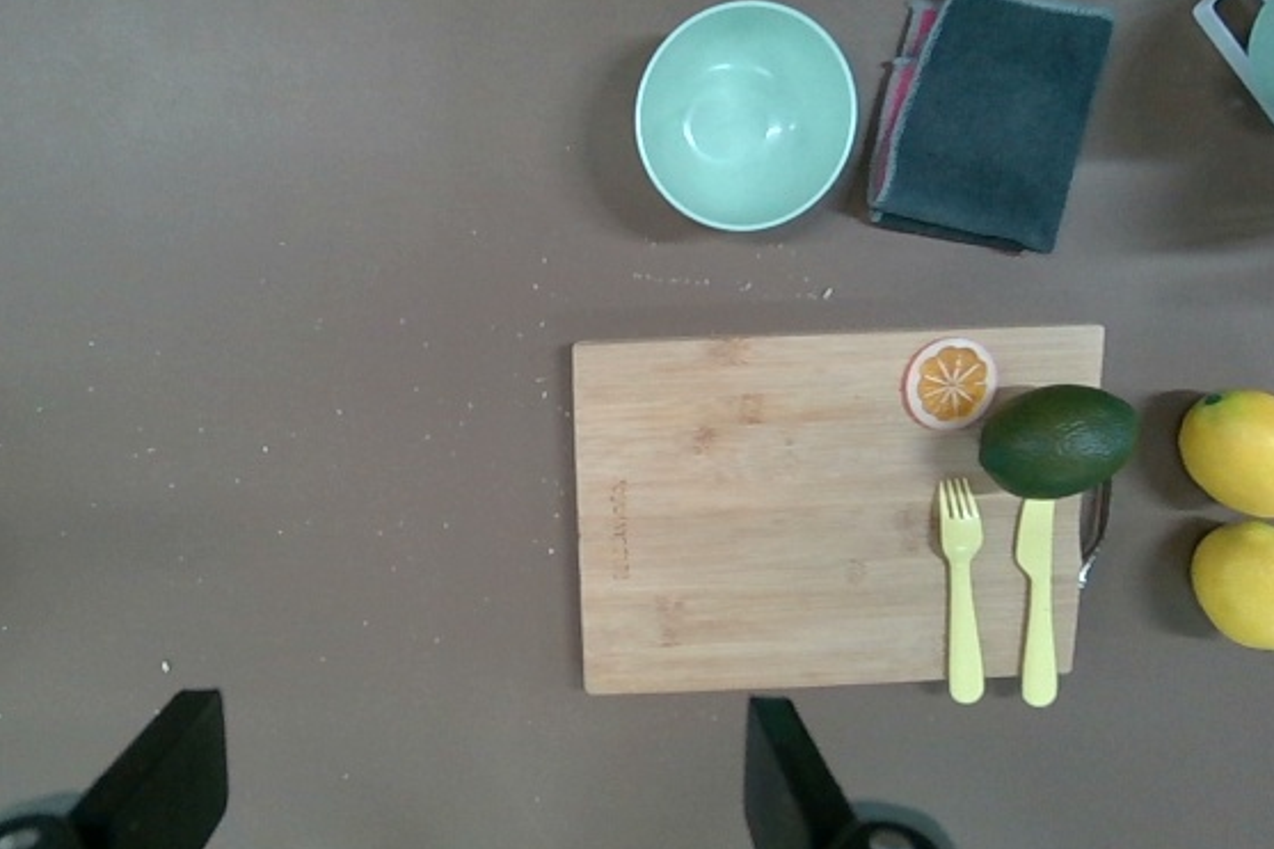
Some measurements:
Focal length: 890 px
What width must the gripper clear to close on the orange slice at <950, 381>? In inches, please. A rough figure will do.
about 2 inches
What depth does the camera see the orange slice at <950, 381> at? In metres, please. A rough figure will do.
about 0.54 metres
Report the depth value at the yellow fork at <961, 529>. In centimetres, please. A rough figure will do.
about 55 centimetres
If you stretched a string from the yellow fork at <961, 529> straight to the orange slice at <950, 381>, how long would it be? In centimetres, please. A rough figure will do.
about 9 centimetres
